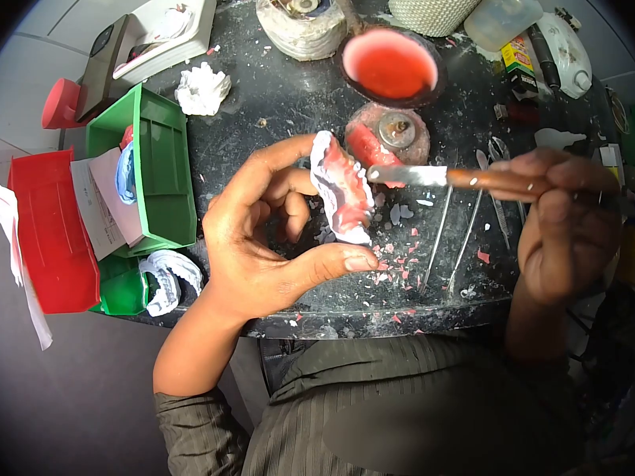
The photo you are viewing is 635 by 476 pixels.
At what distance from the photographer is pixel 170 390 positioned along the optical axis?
227 mm

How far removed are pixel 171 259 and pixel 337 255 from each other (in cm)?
21.1

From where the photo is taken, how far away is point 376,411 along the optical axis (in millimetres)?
209

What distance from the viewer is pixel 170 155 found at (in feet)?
0.702

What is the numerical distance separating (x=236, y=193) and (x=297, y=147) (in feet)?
0.147

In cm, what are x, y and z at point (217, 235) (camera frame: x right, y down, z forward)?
(-5.9, -0.2, 13.6)

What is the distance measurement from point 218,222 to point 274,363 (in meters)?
0.353

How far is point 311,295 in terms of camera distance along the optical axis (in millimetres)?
261

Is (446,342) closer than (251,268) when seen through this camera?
No

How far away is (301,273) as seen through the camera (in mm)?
140

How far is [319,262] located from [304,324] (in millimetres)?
161

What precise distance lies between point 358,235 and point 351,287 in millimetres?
137

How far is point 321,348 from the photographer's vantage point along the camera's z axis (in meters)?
0.321

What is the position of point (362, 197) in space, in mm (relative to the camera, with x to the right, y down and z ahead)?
(31, -28, 164)

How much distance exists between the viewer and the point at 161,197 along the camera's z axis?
0.678 feet

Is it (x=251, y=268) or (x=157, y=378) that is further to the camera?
(x=157, y=378)

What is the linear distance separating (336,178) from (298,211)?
4.8 cm

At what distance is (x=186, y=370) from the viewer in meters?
0.212

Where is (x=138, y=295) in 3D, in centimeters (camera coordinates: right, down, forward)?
(-24.0, 7.4, 25.6)

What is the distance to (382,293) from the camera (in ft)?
0.835
